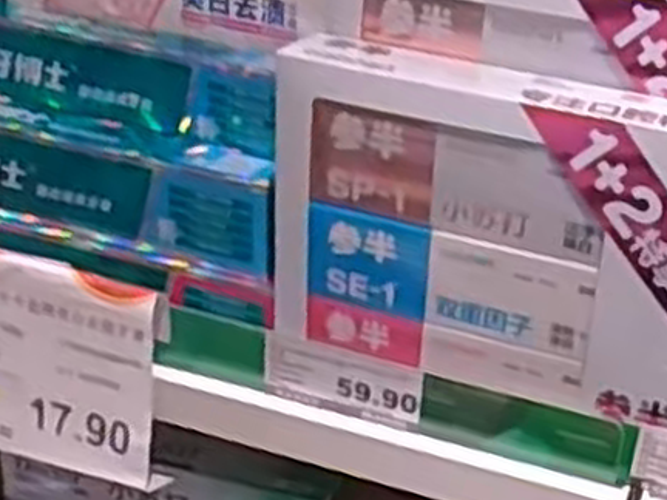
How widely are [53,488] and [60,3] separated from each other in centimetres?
32.4

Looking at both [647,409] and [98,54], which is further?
[98,54]

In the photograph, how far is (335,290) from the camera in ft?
1.912

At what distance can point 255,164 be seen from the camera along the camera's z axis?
614 millimetres

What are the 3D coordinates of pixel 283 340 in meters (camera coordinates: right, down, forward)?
(-0.026, 0.049, 0.609)

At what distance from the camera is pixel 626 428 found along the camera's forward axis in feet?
1.760

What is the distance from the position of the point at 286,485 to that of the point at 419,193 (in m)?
0.273

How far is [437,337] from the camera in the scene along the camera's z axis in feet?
1.856

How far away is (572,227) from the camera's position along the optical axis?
20.08 inches

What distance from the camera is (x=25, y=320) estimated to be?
2.172 feet

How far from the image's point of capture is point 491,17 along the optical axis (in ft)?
1.799

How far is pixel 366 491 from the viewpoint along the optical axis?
2.413ft

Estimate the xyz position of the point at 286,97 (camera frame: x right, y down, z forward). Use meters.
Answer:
(-0.021, -0.072, 0.552)

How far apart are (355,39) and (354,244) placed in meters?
0.103

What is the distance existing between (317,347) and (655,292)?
0.614 ft

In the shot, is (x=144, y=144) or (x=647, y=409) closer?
(x=647, y=409)

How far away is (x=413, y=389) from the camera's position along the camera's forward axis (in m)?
0.583

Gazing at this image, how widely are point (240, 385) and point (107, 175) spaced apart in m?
0.136

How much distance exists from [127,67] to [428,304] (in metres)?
0.227

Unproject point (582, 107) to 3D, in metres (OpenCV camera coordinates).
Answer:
(0.112, -0.065, 0.498)
